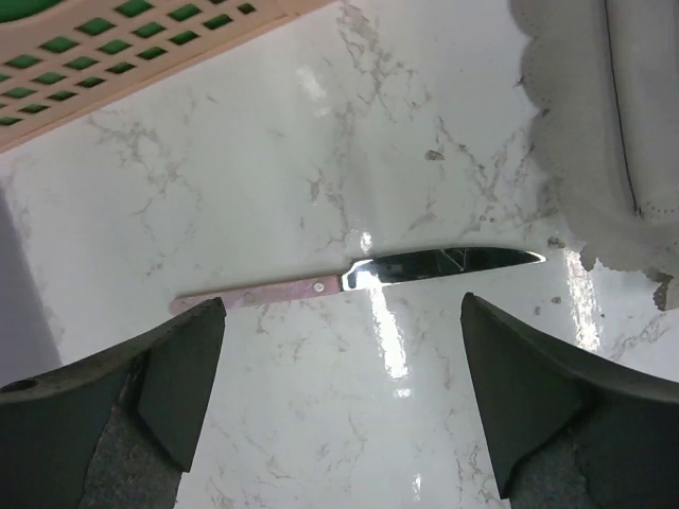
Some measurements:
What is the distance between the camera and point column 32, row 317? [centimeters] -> 30.2 centimetres.
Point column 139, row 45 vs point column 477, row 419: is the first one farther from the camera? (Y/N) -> N
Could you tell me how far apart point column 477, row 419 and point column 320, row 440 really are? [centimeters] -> I get 10.6 centimetres.
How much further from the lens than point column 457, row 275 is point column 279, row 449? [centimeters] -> 4.3 centimetres, approximately.
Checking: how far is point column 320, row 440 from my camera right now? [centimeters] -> Point column 320, row 440 sits about 28.4 centimetres away.
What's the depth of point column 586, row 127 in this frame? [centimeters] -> Maybe 21.7 centimetres.
